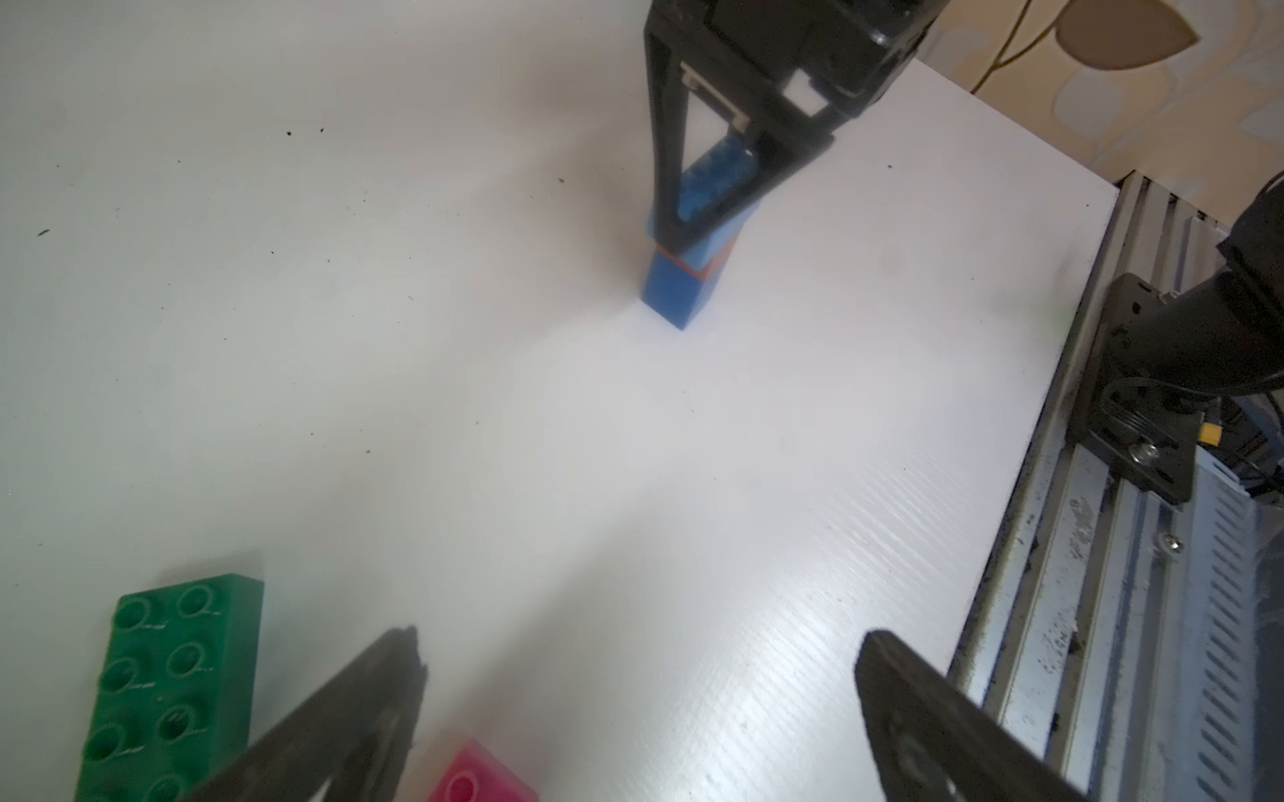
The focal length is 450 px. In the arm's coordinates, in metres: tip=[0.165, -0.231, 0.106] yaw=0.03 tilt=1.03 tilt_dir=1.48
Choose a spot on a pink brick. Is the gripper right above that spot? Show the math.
Pink brick: pixel (479, 773)
Spot straight below the gripper: (593, 669)
Error right in the image ≈ -0.038 m
Error up in the image ≈ -0.028 m
Image right, in the arm's axes = (cos(yaw), sin(yaw)) = (cos(0.03), sin(0.03)) = (1.000, 0.030)
Image up, in the arm's axes = (-sin(yaw), cos(yaw)) = (-0.030, 1.000)
Move = error right × image right + error up × image up = -0.038 × (1.000, 0.030) + (-0.028) × (-0.030, 1.000) = (-0.037, -0.029) m
Goal = tip + move = (0.165, -0.231) + (-0.037, -0.029) = (0.128, -0.260) m
Length of the move = √((-0.037)² + (-0.029)²) = 0.047 m
Lined up (within 0.02 m)? 0.047 ≥ 0.02, so no
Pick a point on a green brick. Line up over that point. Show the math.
Green brick: pixel (174, 686)
Spot straight below the gripper: (593, 669)
Error right in the image ≈ -0.131 m
Error up in the image ≈ -0.005 m
Image right, in the arm's axes = (cos(yaw), sin(yaw)) = (cos(0.03), sin(0.03)) = (1.000, 0.030)
Image up, in the arm's axes = (-sin(yaw), cos(yaw)) = (-0.030, 1.000)
Move = error right × image right + error up × image up = -0.131 × (1.000, 0.030) + (-0.005) × (-0.030, 1.000) = (-0.131, -0.009) m
Goal = tip + move = (0.165, -0.231) + (-0.131, -0.009) = (0.034, -0.240) m
Length of the move = √((-0.131)² + (-0.009)²) = 0.131 m
Lined up to begin with (within 0.02 m)? 0.131 ≥ 0.02, so no
